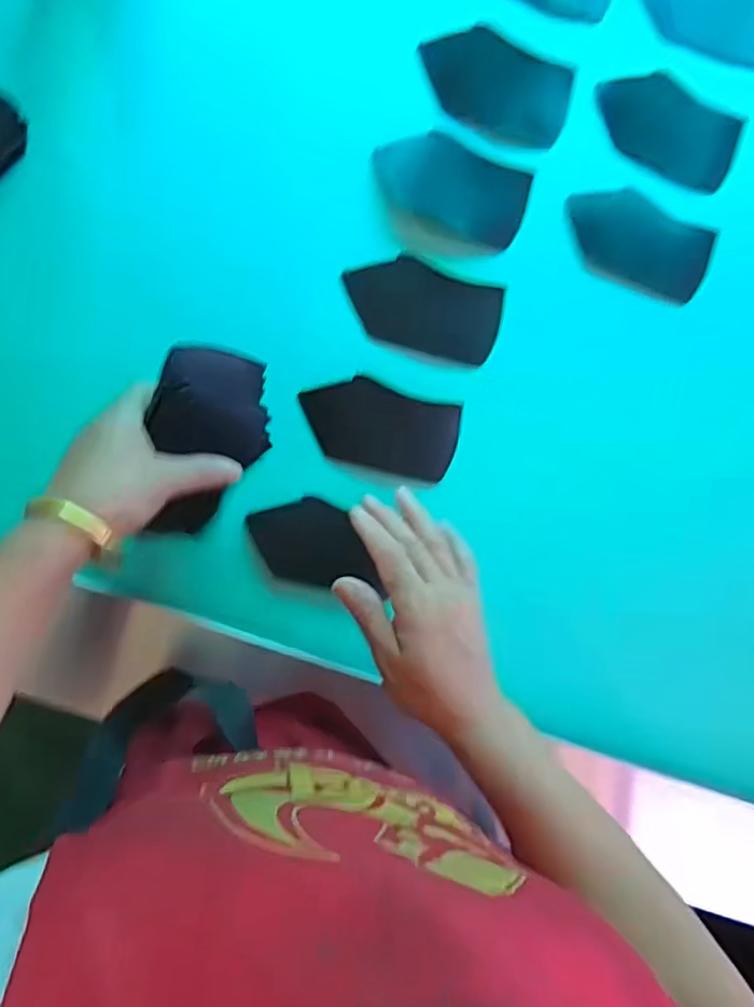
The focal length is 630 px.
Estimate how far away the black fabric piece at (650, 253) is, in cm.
54.3
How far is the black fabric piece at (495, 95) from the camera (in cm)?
52.0
